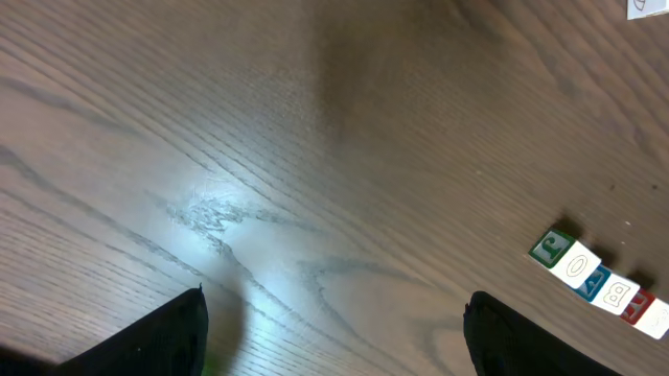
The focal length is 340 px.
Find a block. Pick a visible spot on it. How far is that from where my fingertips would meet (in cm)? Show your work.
Where the fingertips would meet: pixel (333, 308), depth ≈ 9.5 cm
Block: pixel (558, 252), depth ≈ 25.9 cm
Forward = object depth − fingertip depth = 25.9 − 9.5 = 16.4 cm
Right of the fingertips ≈ 17.1 cm
Down from the fingertips ≈ 1.5 cm
Total distance = √(forward² + right² + down²) = √(16.4² + 17.1² + 1.5²) = 23.7 cm
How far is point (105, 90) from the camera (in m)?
0.224
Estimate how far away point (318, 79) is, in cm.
23.6
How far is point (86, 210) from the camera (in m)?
0.242
